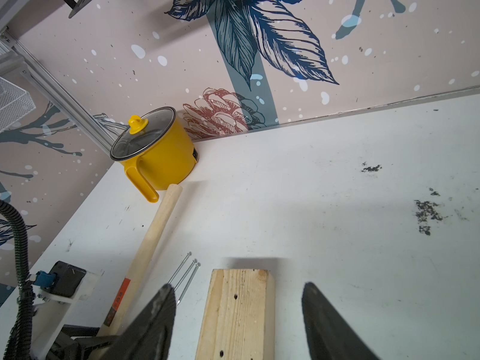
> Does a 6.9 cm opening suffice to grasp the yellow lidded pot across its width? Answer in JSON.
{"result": false}
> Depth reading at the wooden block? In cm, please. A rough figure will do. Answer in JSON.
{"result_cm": 23}
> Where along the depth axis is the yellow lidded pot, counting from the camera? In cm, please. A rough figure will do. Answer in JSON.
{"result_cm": 43}
